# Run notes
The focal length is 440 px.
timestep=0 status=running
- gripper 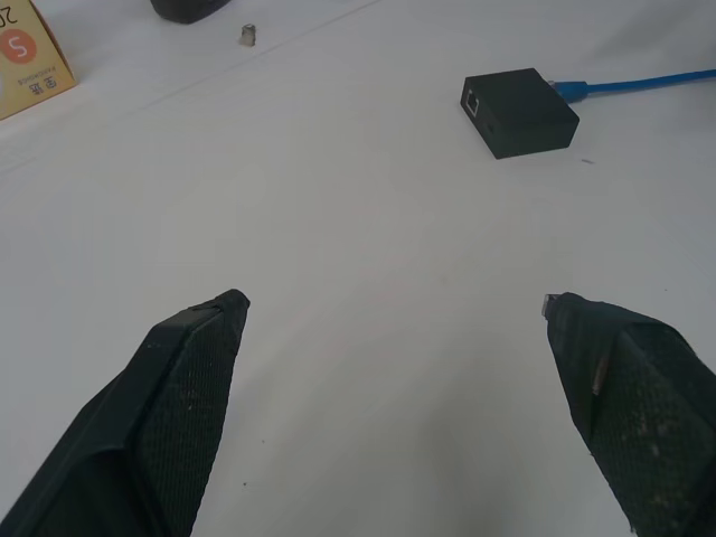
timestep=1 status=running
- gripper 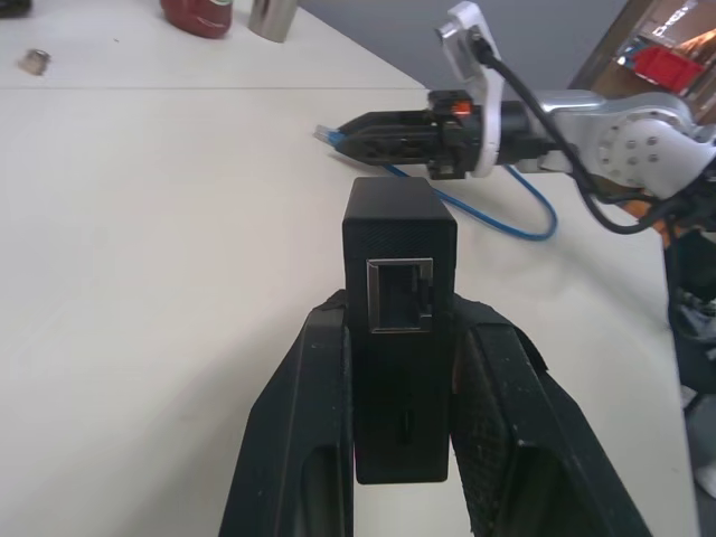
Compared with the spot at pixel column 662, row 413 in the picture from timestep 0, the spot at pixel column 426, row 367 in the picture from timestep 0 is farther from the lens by 103 millimeters.
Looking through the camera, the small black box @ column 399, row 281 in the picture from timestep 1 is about 78 millimeters away.
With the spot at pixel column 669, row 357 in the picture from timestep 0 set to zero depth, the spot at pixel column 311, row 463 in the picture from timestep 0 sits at 78 millimeters.
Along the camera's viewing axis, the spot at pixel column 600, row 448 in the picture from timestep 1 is 60 millimeters out.
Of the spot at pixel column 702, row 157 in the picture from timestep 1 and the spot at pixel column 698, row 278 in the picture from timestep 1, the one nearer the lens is the spot at pixel column 702, row 157 in the picture from timestep 1.
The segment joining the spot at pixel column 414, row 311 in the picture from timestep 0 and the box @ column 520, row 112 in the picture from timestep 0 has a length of 132 millimeters.
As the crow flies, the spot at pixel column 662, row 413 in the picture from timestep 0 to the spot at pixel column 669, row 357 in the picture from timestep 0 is 9 millimeters.
